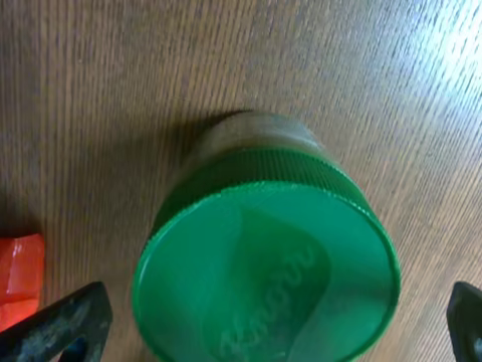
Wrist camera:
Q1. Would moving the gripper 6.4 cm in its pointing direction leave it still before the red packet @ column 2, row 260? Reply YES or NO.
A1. NO.

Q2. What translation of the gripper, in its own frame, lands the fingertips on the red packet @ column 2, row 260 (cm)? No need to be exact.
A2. left: 12, down: 2, forward: 4

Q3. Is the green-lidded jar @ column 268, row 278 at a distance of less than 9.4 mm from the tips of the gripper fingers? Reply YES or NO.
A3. NO.

